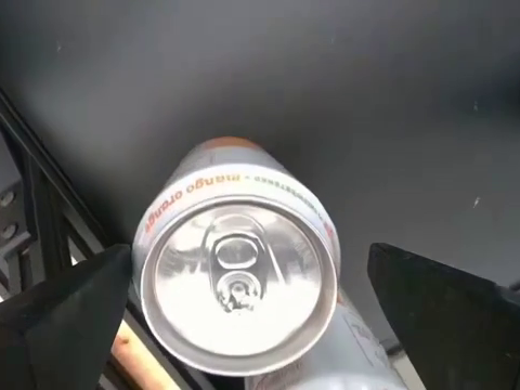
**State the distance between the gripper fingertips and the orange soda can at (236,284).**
0.014 metres

